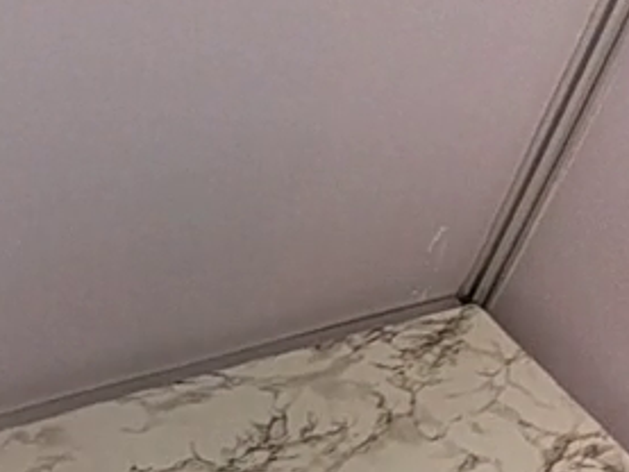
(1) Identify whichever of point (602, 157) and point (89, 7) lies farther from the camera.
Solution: point (602, 157)
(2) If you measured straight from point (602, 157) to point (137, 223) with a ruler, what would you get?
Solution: 19 inches
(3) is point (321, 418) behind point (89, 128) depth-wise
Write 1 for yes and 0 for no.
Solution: 1
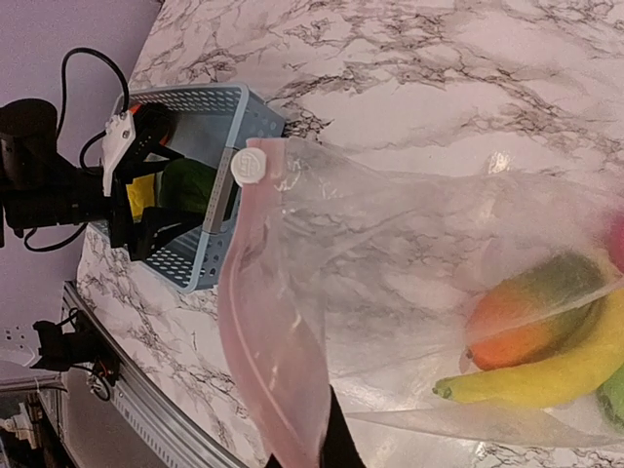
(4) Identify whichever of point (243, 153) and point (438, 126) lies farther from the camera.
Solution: point (438, 126)
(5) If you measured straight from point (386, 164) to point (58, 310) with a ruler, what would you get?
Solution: 33 inches
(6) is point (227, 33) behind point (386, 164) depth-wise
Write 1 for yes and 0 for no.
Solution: 1
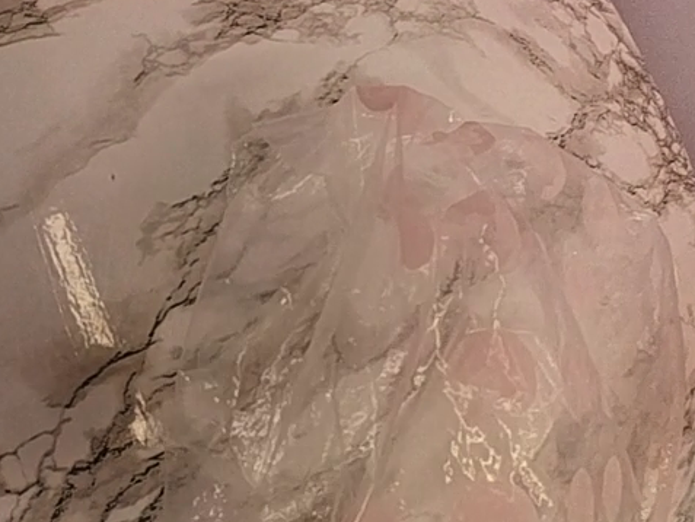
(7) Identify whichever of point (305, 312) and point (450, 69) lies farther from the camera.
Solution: point (450, 69)
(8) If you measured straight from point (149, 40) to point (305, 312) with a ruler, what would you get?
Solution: 5 inches
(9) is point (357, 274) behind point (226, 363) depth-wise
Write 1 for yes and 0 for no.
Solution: 1
